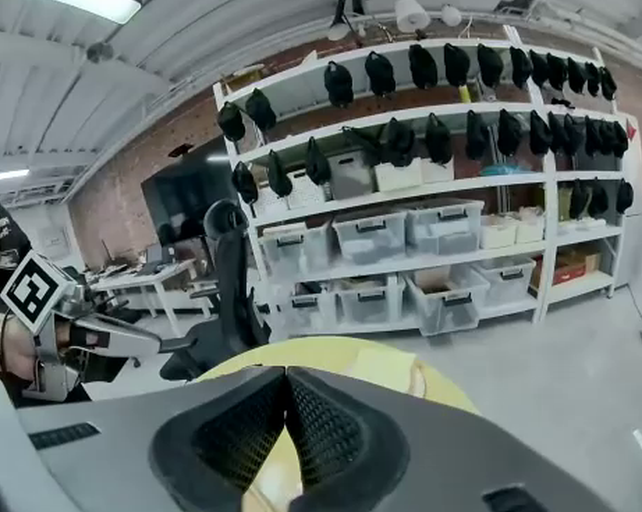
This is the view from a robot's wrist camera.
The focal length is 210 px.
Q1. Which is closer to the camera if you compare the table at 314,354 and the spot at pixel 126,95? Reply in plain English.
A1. the table at 314,354

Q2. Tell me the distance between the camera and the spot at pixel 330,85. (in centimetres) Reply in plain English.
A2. It's roughly 99.6 centimeters from the lens.

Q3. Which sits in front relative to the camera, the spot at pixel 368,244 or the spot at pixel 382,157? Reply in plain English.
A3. The spot at pixel 382,157 is closer to the camera.

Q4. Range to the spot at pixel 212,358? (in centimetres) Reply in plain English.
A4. Maybe 86.5 centimeters.

